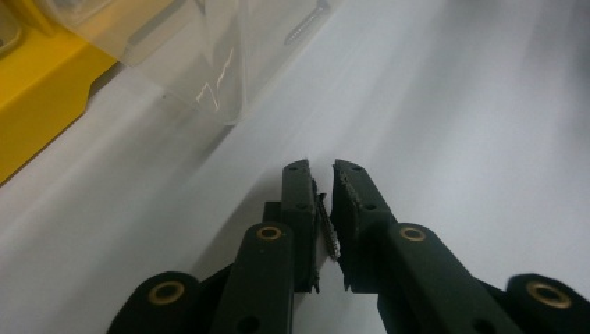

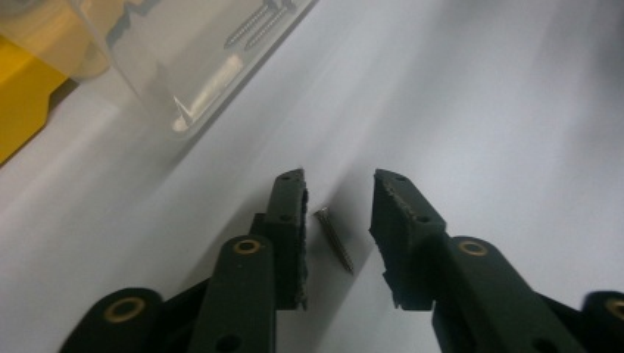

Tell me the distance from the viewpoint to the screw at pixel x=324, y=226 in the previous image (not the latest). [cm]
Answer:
It's 10.0 cm away.
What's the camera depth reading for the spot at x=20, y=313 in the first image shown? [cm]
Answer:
The camera is 9.2 cm from the spot at x=20, y=313 in the first image shown.
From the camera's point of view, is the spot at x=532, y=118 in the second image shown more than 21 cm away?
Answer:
No
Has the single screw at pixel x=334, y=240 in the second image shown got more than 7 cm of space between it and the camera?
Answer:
Yes
